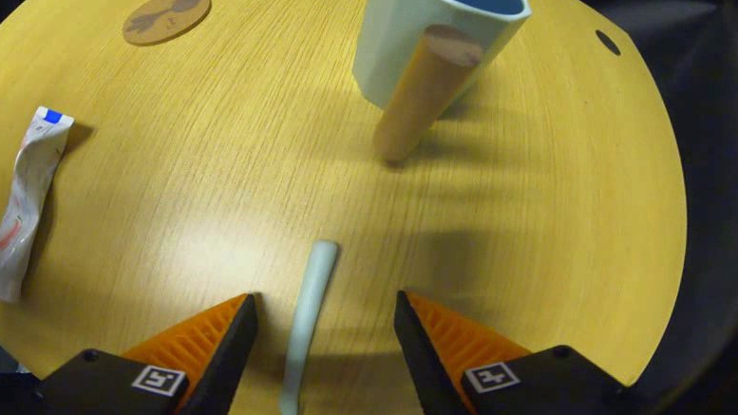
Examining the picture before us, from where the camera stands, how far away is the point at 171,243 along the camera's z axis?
0.457 ft

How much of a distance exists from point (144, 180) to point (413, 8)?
0.577 feet

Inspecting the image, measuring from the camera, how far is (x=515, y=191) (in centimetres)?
19.1

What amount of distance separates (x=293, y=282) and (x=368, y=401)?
93 millimetres

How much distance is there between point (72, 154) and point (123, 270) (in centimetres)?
10.3

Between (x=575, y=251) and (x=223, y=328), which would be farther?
(x=575, y=251)

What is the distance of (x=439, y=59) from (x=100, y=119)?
21.6cm

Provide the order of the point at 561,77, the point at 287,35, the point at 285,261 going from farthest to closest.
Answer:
the point at 561,77
the point at 287,35
the point at 285,261

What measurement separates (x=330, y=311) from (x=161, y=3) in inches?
12.50

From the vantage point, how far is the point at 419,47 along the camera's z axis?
0.283 feet

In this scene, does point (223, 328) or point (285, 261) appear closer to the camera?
point (223, 328)

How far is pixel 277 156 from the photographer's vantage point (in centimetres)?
16.3

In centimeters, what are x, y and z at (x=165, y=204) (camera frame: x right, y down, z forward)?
(-11.2, 0.1, 14.3)

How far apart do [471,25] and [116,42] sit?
0.27 metres

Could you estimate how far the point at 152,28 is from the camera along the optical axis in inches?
6.27

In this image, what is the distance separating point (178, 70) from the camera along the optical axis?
0.16 m

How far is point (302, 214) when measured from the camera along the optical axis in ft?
0.52

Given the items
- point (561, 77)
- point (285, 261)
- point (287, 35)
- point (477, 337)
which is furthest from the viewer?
point (561, 77)

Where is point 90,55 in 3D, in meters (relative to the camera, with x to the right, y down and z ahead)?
(-0.235, -0.141, 0.143)

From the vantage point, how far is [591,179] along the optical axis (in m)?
0.21

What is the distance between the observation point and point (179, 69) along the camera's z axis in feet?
0.53

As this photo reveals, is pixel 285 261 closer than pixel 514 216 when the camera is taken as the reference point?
Yes

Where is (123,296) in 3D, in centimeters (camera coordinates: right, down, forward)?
(-13.6, 6.4, 12.5)
